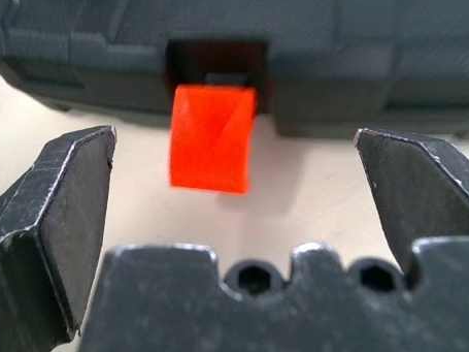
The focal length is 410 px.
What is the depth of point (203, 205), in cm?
16.5
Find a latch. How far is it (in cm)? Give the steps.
Position in the image: (213, 134)
Edges: (206, 189), (216, 85)
Span in the image = sqrt((216 - 206)^2 + (189 - 85)^2) = 104 px
True span ≈ 3.6 cm
Depth = focal length * true span / span in the image = 410 * 3.6 / 104 = 14.2 cm
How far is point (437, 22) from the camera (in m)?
0.122
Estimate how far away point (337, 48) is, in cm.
12.6
